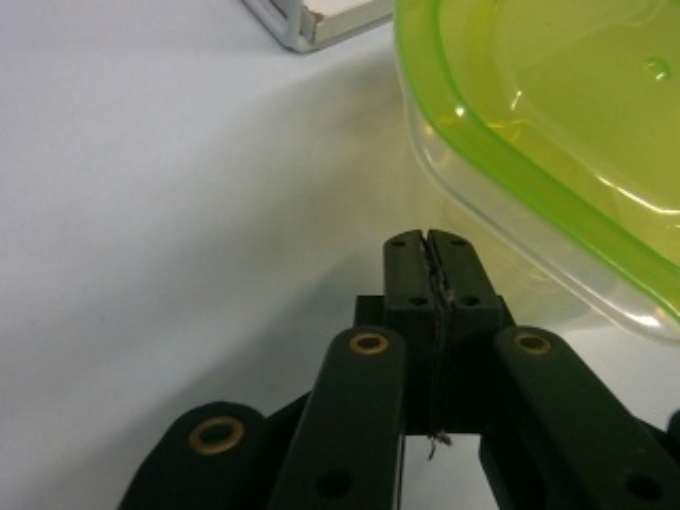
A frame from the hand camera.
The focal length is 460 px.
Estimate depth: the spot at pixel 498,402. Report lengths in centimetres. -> 7.0 cm
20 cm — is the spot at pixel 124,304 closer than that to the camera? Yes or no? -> yes
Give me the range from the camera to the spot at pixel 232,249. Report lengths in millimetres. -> 124 mm
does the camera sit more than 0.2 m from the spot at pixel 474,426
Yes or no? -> no
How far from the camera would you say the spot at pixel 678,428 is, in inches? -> 2.1 in
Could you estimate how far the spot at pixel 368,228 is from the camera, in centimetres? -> 13.1 cm
